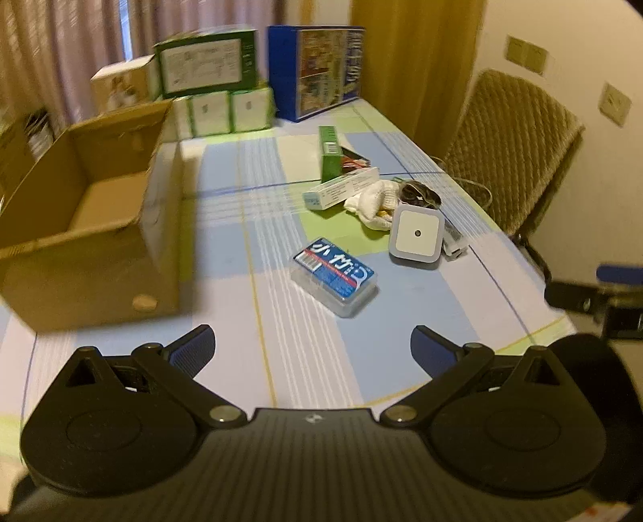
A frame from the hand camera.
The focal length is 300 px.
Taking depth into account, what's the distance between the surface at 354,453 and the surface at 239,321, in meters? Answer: 0.258 meters
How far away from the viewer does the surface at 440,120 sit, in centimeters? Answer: 98.6 centimeters
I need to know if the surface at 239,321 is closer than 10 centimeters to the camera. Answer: no
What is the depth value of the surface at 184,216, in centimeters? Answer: 40.3 centimeters
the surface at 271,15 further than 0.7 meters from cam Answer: yes
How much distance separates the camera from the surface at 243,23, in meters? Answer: 1.183 meters
